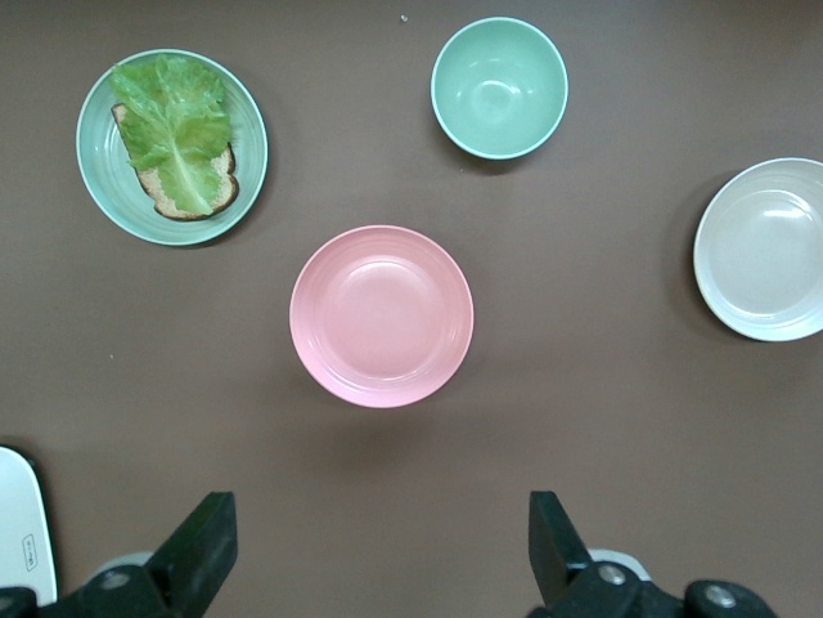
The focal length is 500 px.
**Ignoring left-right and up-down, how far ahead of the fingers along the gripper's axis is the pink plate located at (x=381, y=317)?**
15.6 in.

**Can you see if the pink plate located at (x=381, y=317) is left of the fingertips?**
Yes.

